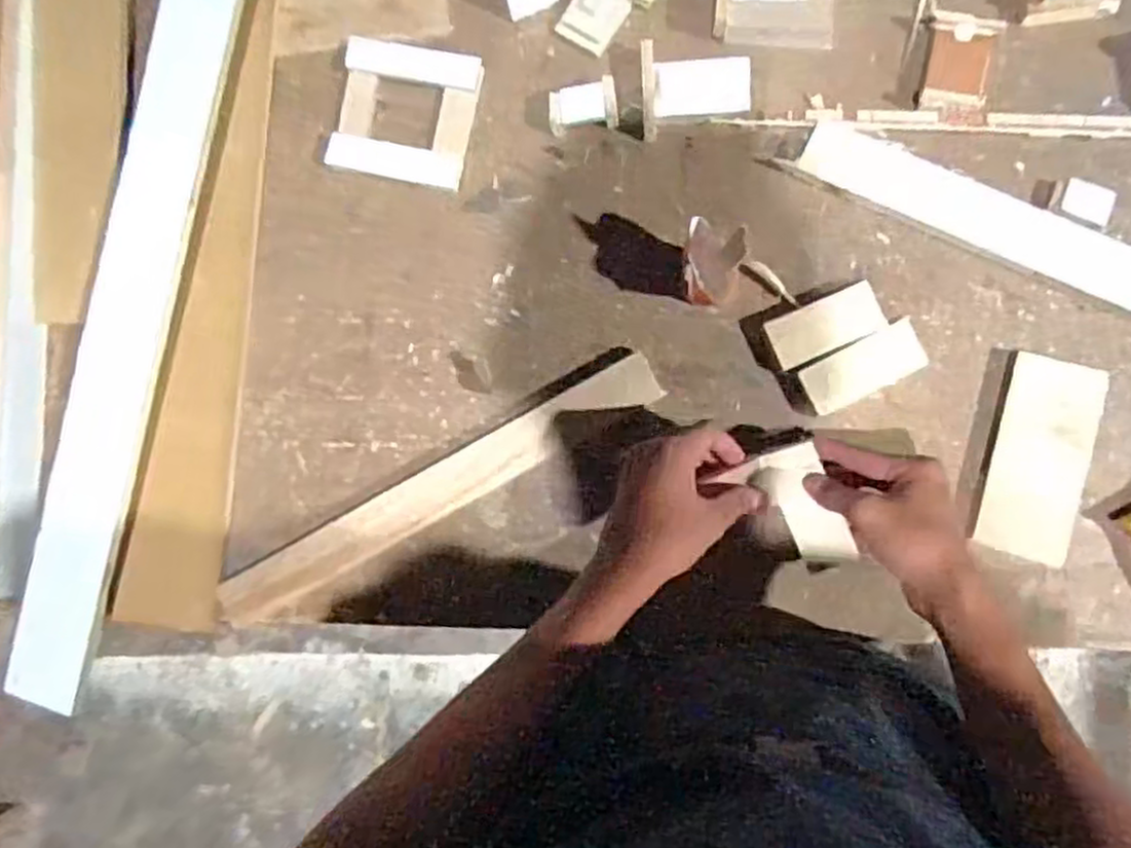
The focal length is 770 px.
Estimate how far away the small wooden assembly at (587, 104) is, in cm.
63.5
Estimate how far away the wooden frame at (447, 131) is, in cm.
64.6
